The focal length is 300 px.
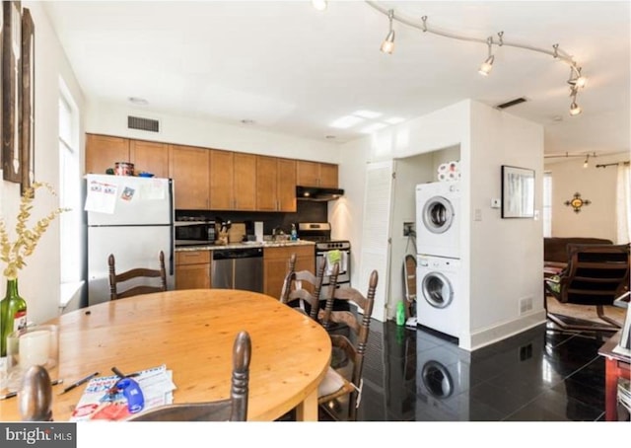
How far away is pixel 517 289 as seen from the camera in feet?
11.1

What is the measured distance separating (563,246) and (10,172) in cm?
740

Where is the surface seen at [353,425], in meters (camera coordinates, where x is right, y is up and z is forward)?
(0.11, -0.57, 0.85)

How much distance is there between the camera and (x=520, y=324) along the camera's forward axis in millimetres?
3391

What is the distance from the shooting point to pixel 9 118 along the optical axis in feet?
4.03

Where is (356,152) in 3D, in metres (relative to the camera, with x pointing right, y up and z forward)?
(0.61, 1.07, 4.50)

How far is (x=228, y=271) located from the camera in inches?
141

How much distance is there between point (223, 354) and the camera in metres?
1.14

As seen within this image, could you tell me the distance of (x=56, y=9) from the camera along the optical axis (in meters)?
1.76

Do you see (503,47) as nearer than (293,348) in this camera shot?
No

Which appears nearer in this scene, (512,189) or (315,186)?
(512,189)

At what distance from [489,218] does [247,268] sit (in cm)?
277

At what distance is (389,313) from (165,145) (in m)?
3.45

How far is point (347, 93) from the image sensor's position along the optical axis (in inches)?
113

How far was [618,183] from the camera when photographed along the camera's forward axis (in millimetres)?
5406

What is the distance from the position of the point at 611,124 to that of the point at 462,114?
2384 millimetres

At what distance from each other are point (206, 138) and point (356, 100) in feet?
6.25

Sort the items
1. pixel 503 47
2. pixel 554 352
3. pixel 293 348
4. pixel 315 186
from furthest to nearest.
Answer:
pixel 315 186 → pixel 554 352 → pixel 503 47 → pixel 293 348

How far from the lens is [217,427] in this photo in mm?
654

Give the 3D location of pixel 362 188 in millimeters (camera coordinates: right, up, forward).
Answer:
(682, 510, 4391)

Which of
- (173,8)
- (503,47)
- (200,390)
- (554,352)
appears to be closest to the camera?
(200,390)

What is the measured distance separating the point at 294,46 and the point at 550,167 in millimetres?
6657

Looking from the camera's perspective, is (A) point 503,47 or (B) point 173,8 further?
(A) point 503,47
